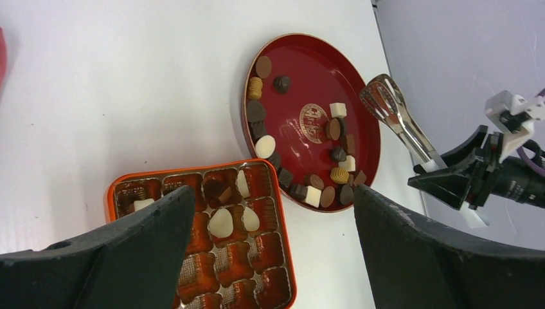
Prompt: I want to know how far the spot at <160, 96> is from the camera.
A: 18cm
B: 34cm
C: 64cm
Response: B

Prompt: I want to know how far the orange square gridded box located at <257, 248> is from the camera.
A: 34cm
B: 19cm
C: 60cm
Response: A

Prompt: I want to know how far the spot at <11, 192> is from the camera.
A: 25cm
B: 13cm
Response: A

